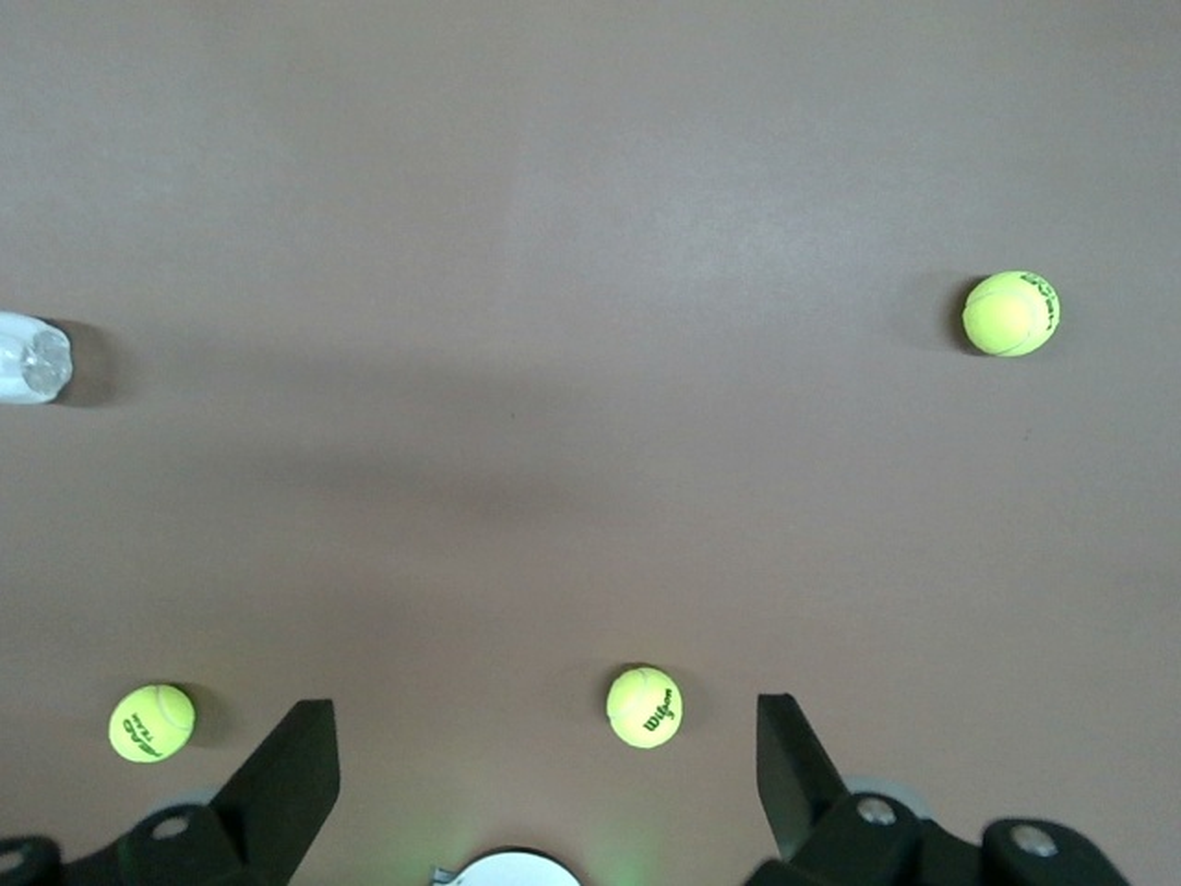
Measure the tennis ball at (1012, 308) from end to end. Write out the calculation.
Real size ≈ 6.4 cm
Edge pixels: (1012, 272), (1012, 355)
Size in pixels = 355 - 272 = 83 px
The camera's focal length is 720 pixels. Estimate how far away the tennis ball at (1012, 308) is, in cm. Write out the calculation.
Distance = focal length · real size / size in pixels = 720 · 6.4 / 83 = 55.5 cm
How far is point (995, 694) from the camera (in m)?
0.678
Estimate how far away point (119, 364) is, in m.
0.633
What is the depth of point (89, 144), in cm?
59.3
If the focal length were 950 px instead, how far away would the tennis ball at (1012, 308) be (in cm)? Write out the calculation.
Distance = focal length · real size / size in pixels = 950 · 6.4 / 83 = 73.3 cm
